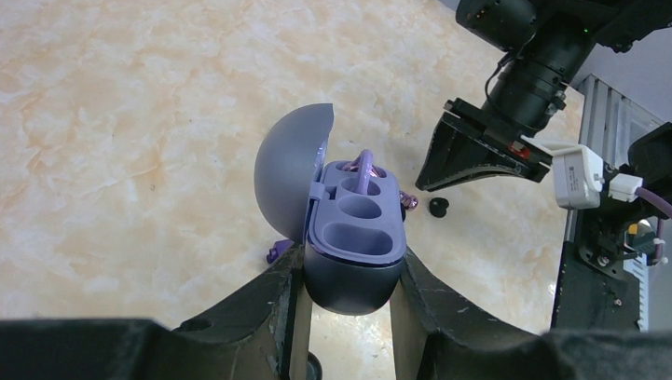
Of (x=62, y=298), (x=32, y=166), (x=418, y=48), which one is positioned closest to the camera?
(x=62, y=298)

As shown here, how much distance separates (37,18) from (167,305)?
0.343m

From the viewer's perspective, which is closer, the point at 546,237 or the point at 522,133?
the point at 522,133

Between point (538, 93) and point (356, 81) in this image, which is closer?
point (538, 93)

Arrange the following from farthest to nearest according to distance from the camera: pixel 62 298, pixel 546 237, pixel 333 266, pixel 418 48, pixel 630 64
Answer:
pixel 630 64 → pixel 418 48 → pixel 546 237 → pixel 62 298 → pixel 333 266

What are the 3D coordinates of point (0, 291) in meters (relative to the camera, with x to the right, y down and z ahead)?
(-0.255, 0.077, 0.311)

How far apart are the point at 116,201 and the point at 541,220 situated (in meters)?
0.494

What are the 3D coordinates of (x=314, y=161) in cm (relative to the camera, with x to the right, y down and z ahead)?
(-0.6, -0.8, 11.5)

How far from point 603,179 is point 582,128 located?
38.5cm

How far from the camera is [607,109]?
0.693m

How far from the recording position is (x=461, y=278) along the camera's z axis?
0.439 metres

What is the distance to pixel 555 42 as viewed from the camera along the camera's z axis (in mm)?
333

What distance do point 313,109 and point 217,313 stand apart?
74 millimetres

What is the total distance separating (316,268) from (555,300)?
0.462m

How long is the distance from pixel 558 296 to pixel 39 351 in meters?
0.534

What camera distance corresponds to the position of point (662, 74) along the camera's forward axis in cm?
67.9

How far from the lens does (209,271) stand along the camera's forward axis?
1.192 ft

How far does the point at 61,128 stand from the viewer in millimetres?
387

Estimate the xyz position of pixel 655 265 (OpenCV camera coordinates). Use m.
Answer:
(0.447, 0.106, 0.539)

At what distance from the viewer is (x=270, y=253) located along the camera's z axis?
371 mm

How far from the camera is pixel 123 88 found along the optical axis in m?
0.428

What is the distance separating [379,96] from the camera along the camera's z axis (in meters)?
0.536

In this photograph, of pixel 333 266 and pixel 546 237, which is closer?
pixel 333 266
